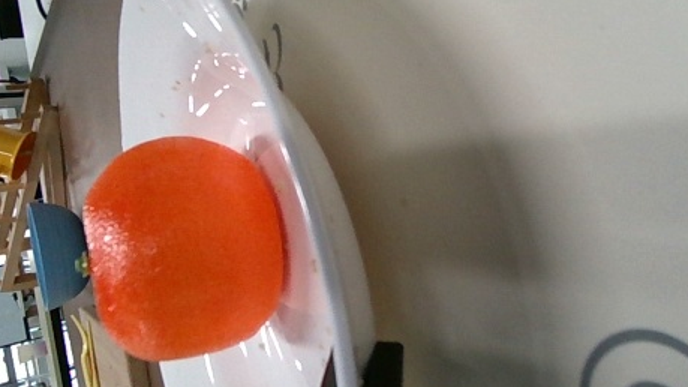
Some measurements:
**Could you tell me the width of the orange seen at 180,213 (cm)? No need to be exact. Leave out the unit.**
6

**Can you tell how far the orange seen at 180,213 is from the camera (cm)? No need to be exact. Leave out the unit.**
18

